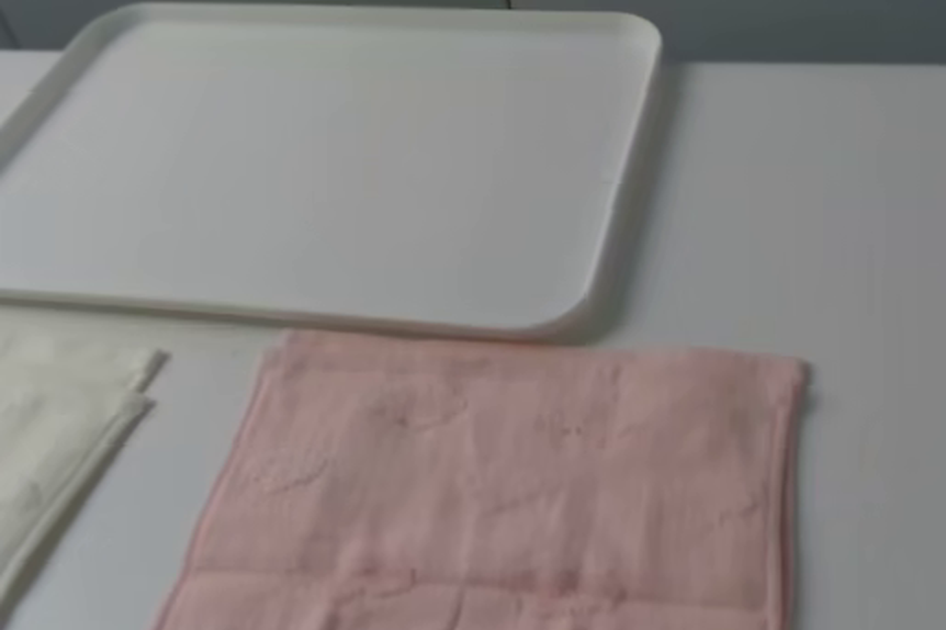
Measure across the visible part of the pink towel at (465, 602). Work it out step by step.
Actual span ≈ 23.2 cm
Edge pixels: (175, 589), (780, 618)
Span in the image = √((780 - 175)² + (618 - 589)²) = 606 px
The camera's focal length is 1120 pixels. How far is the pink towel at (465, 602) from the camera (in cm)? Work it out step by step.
Distance from the camera = focal length × actual span / span in the image = 1120 × 23.2 / 606 = 42.9 cm
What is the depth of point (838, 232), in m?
0.536
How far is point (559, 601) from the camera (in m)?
0.411
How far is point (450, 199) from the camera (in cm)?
57.4
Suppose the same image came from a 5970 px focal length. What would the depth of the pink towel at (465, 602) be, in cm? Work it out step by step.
Distance from the camera = focal length × actual span / span in the image = 5970 × 23.2 / 606 = 228.6 cm
